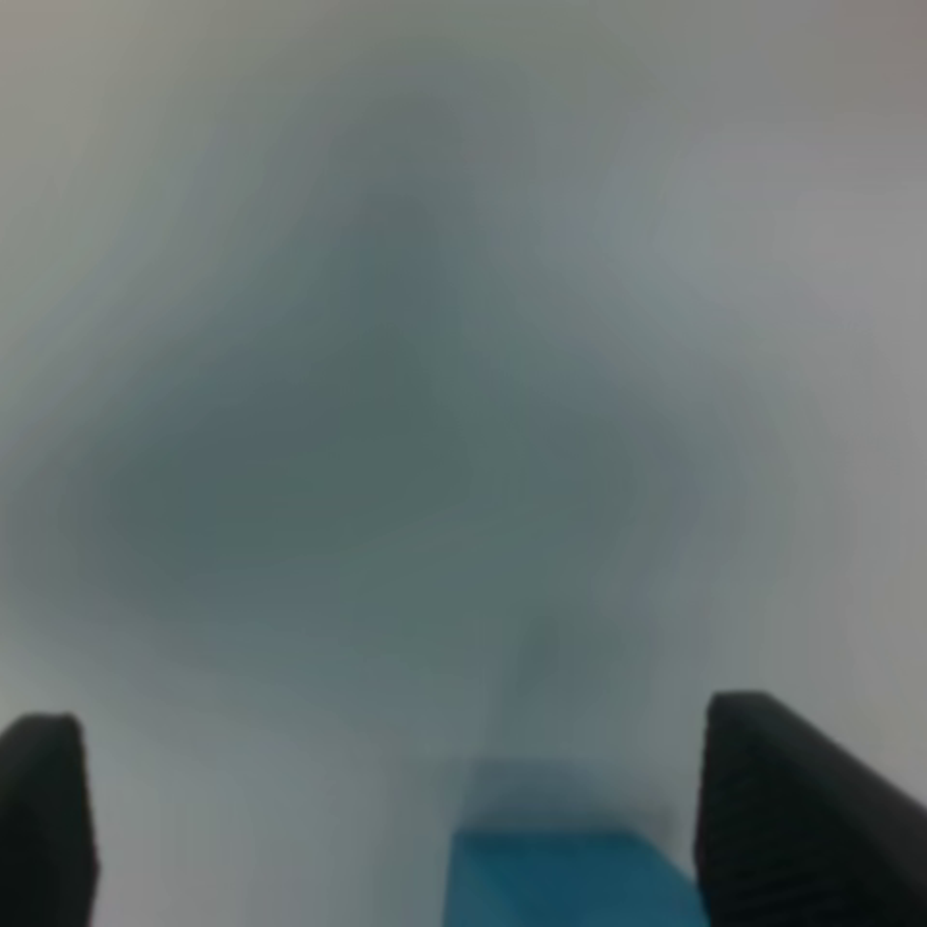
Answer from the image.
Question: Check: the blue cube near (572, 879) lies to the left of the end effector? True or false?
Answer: false

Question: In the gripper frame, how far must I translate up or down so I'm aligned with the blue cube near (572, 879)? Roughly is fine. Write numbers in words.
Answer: seven centimetres down

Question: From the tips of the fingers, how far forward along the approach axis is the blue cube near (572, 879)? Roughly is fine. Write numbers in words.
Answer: six centimetres

